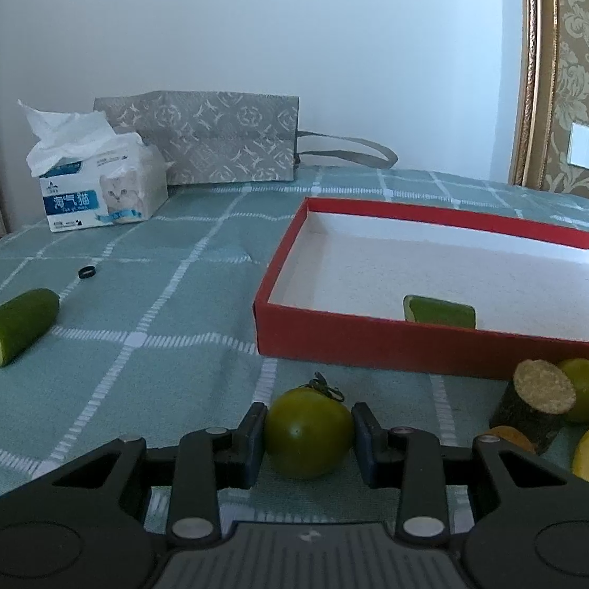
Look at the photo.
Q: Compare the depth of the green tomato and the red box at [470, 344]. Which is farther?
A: the red box
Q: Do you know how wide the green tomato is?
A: about 1.3 in
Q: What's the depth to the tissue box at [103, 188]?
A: about 14.4 in
